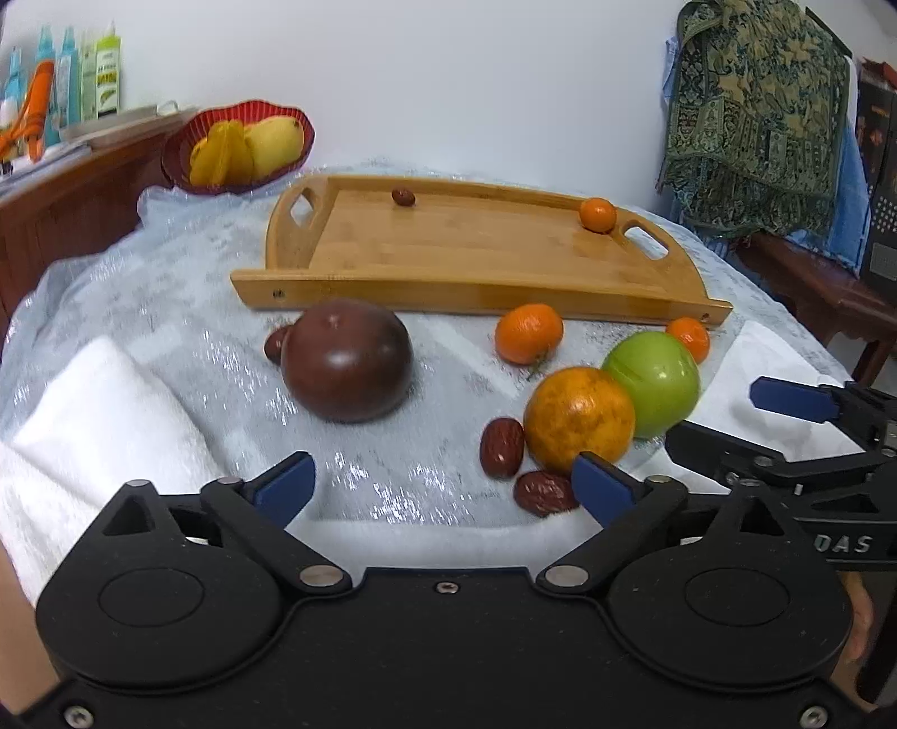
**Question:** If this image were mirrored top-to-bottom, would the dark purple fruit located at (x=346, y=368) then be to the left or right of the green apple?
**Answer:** left

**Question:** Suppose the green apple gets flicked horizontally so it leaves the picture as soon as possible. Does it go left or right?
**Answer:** right

